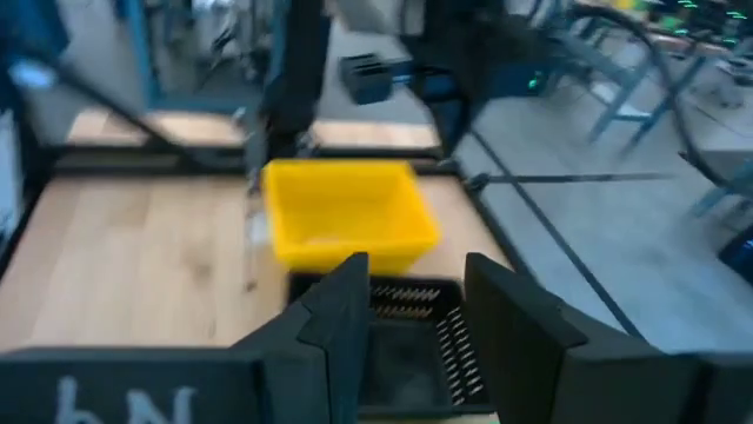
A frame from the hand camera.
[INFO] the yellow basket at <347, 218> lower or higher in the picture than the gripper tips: Higher.
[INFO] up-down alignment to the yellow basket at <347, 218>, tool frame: Down: 0.11 meters.
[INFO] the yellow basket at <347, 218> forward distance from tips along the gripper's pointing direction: 0.31 meters.
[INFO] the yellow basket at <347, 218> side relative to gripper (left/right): Left.
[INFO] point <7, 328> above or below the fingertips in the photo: Below.
